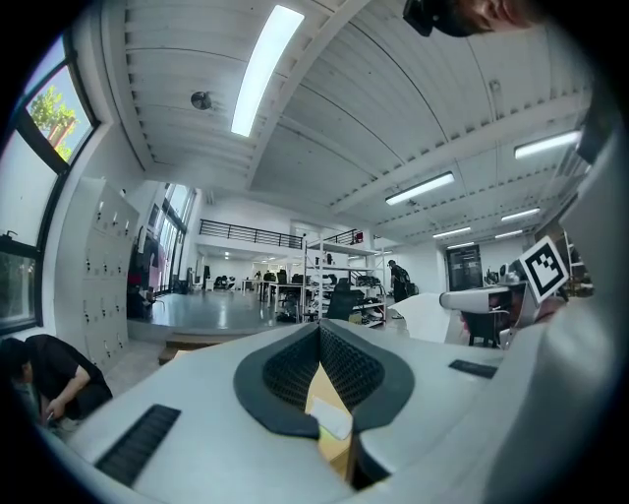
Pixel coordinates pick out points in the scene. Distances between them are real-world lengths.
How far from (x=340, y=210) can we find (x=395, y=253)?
130.37 inches

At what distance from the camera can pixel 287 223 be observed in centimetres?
466.5

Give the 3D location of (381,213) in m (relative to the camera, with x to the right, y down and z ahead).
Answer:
(1.629, -0.961, 3.482)

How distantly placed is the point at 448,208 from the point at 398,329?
3.099 meters

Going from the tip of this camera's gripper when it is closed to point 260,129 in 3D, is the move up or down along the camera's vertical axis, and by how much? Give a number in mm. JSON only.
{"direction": "up", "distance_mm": 1462}

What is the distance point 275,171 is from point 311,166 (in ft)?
1.872

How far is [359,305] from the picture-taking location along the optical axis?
2.819 meters

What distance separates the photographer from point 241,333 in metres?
1.974

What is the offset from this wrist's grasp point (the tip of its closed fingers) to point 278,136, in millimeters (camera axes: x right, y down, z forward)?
(-468, -1445, 1391)

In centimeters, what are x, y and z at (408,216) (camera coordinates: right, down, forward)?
(241.6, -93.5, 350.3)

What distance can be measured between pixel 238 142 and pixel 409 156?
230.1 cm

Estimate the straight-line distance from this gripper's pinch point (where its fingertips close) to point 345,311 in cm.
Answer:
193.0

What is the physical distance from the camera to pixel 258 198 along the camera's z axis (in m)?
2.475

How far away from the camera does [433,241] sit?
4.224 m

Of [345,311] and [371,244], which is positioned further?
[371,244]

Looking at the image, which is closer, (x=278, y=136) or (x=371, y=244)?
(x=278, y=136)

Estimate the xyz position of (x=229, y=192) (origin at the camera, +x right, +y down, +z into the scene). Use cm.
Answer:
(-148.0, -100.2, 221.0)

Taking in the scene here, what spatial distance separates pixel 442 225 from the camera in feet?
12.719

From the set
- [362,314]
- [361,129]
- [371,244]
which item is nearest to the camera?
[361,129]

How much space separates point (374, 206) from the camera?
3.154 metres

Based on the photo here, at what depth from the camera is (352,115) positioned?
1.222m

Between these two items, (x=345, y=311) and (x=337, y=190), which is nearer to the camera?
(x=345, y=311)

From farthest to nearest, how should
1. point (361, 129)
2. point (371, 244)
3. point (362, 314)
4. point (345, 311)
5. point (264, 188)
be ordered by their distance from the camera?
point (371, 244), point (362, 314), point (264, 188), point (345, 311), point (361, 129)

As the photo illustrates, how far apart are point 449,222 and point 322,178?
425.0cm

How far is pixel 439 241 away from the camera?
14.154ft

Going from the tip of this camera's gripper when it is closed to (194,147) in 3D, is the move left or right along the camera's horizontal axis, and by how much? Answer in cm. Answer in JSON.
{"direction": "left", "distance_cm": 167.8}

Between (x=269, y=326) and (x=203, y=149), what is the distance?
2906 millimetres
